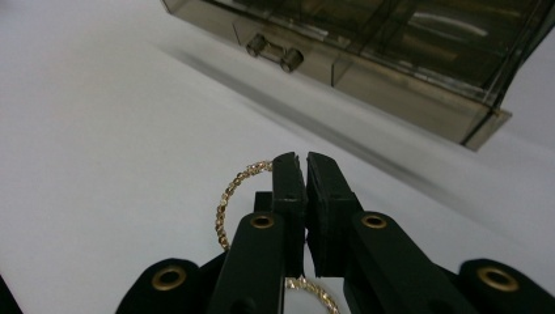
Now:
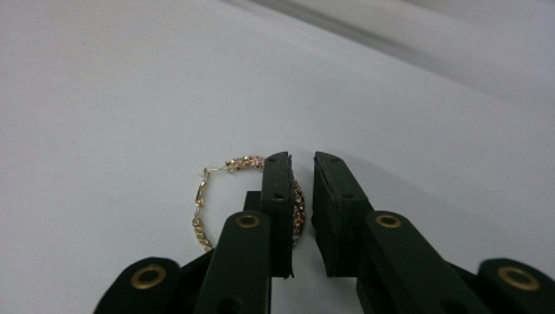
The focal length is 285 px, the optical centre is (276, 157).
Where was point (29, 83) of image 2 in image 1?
[120, 183]
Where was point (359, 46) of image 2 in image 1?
[392, 178]
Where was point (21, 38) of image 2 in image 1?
[117, 142]
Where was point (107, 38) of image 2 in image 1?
[183, 149]
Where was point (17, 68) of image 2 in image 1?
[112, 169]
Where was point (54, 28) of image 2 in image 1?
[142, 135]
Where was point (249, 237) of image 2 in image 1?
on the gripper
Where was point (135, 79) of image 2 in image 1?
[204, 189]
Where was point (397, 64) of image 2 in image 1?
[425, 199]
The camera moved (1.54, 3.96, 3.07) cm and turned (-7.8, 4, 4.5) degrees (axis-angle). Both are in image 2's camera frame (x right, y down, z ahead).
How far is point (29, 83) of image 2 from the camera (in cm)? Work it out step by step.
Match in image 1: (120, 183)
Lens distortion: small
With the camera's turn undone = (120, 183) rotated by (7.8, -4, -4.5) degrees = (95, 158)
Shift in y = 158 − 83 = 75 px
Pixels from centre = 158 − 157 = 1 px
Depth = (focal length × move down − pixels from centre × move ahead) / shift = (285 × 3.96 − 1 × 3.07) / 75 = (1128.6 − 3.07) / 75 = 1125.53 / 75 = 15.0 cm
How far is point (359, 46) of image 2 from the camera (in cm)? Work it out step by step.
Match in image 1: (392, 178)
Lens distortion: small
With the camera's turn undone = (392, 178) rotated by (7.8, -4, -4.5) degrees = (369, 131)
Shift in y = 131 − 46 = 85 px
Pixels from centre = 131 − 157 = -26 px
Depth = (focal length × move down − pixels from centre × move ahead) / shift = (285 × 3.96 − (-26) × 3.07) / 85 = (1128.6 − (-79.82)) / 85 = 1208.42 / 85 = 14.2 cm
